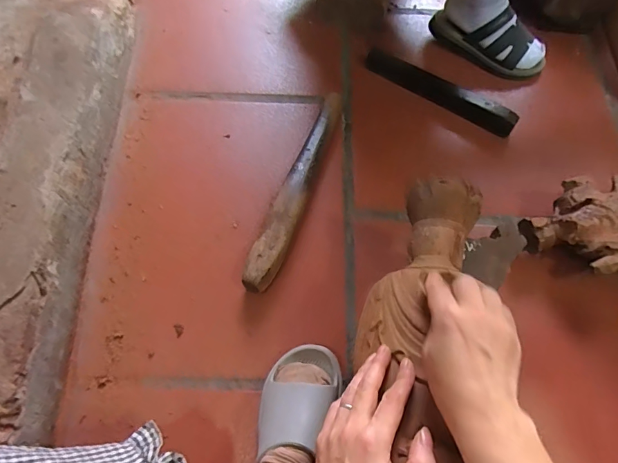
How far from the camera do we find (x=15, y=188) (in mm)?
571

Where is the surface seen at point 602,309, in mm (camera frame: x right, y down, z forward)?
(423, 113, 577)

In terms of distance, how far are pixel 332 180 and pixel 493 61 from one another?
421 mm

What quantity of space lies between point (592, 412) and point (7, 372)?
0.740 m

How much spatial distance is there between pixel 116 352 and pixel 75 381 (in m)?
0.060

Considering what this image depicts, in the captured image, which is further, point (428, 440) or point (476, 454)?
point (428, 440)

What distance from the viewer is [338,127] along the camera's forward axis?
74.1 centimetres

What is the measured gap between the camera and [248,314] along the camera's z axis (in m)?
0.587

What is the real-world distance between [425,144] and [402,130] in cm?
5.0

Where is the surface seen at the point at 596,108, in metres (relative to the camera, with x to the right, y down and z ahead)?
(0.553, -0.237, 0.770)

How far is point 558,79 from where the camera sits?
80.3 centimetres

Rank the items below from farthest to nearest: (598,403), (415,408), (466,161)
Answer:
(466,161) > (598,403) > (415,408)

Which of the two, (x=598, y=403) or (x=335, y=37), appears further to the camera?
(x=335, y=37)

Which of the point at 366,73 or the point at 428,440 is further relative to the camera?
the point at 366,73

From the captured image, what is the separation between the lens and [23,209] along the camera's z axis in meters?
0.555

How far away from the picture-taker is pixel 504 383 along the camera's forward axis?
0.301 metres

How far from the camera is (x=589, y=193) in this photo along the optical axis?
58.9cm

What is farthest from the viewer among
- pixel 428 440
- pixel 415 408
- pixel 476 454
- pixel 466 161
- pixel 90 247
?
pixel 466 161

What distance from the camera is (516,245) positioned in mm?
507

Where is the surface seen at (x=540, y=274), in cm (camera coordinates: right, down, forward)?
(35.4, 6.6, 61.2)

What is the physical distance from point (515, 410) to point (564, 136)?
625mm

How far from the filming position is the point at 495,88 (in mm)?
807

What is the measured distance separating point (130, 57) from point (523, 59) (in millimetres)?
784
